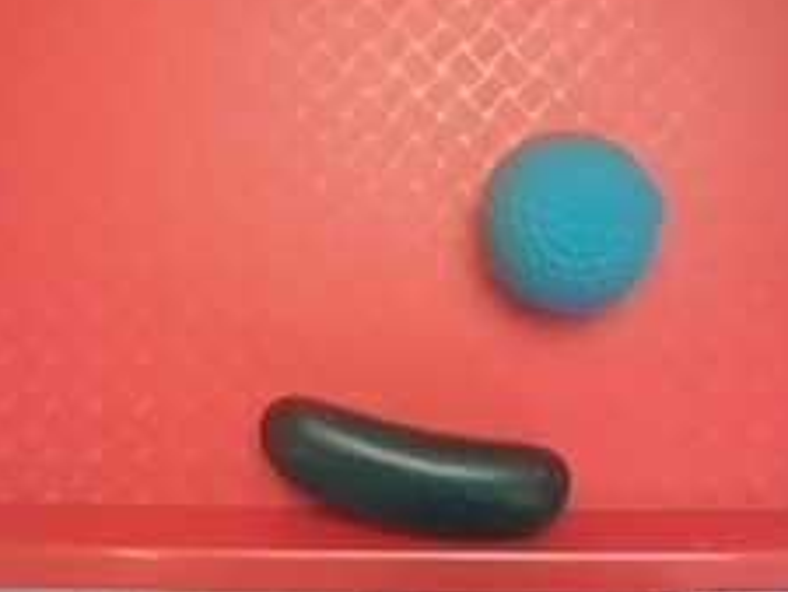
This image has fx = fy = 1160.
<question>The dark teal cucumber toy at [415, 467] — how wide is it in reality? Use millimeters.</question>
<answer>23 millimetres</answer>
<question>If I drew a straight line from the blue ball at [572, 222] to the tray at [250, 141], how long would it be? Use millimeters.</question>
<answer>86 millimetres</answer>
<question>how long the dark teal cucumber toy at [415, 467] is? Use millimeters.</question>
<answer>69 millimetres</answer>
